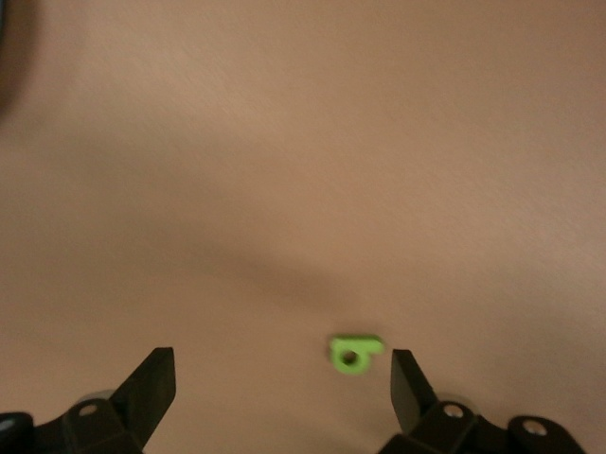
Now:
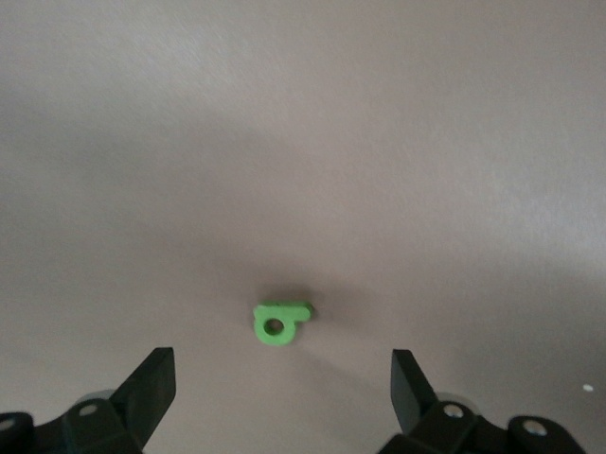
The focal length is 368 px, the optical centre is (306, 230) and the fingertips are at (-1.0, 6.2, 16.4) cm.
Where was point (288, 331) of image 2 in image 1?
[363, 362]
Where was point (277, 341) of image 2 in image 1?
[353, 371]
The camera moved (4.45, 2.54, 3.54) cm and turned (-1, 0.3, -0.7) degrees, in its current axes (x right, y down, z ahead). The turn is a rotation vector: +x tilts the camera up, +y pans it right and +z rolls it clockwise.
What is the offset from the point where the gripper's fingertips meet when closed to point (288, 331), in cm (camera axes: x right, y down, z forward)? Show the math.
Match in image 1: (363, 362)
Lens distortion: small
Without the rotation = (363, 362) rotated by (1, -0.3, 0.7) degrees = (359, 355)
Shift in x = 359 − 288 = 71 px
Pixels from centre = 359 − 306 = 53 px
Depth = (focal length × move right − pixels from centre × move ahead) ÷ shift = (368 × 4.45 − 53 × 3.54) ÷ 71 = (1637.6 − 187.62) ÷ 71 = 1449.98 ÷ 71 = 20.4 cm
Right of the camera = (x − centre x) × depth ÷ focal length = (288 − 306) × 20.4 ÷ 368 = -1.0 cm
Down from the camera = (y − centre y) × depth ÷ focal length = (331 − 230) × 20.4 ÷ 368 = 5.6 cm
From the fingertips = (right, down, depth) − fingertips = (-1.0, 5.6, 20.4) − (-1.0, 6.2, 16.4) = (0.0, -0.6, 4.0) cm
Between the fingers? no
